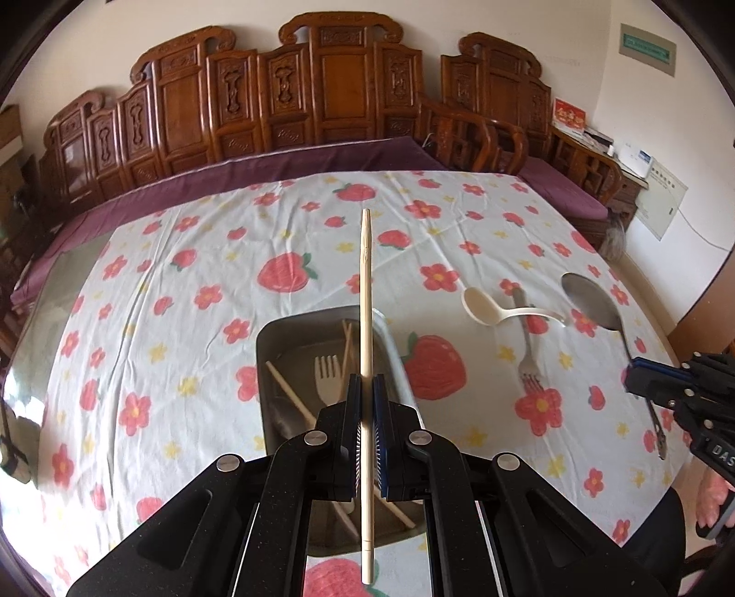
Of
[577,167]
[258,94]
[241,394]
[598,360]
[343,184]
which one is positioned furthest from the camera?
[577,167]

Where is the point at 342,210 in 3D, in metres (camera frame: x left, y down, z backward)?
(0.044, -0.180, -0.476)

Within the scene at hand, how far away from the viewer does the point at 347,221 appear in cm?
45.3

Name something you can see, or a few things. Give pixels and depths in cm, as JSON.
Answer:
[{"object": "rectangular steel tin", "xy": [271, 335], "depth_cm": 26.1}, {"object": "pale bamboo chopstick", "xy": [365, 294], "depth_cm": 13.4}]

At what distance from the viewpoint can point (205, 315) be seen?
12.70 inches

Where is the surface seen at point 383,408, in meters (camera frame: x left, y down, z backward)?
(-0.006, 0.033, -0.094)

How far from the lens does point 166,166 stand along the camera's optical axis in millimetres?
894

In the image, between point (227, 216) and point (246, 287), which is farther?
point (227, 216)

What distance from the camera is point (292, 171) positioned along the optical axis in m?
0.837

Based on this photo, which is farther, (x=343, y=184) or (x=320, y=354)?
(x=343, y=184)

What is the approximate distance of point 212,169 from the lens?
89.1cm

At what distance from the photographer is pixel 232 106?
2.730ft

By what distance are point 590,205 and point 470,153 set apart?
1.996 ft

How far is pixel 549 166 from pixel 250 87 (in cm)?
145.7

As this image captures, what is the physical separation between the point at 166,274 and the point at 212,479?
0.433 m

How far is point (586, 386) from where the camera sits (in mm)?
272

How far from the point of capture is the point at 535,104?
100.4 cm

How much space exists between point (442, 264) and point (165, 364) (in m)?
0.396
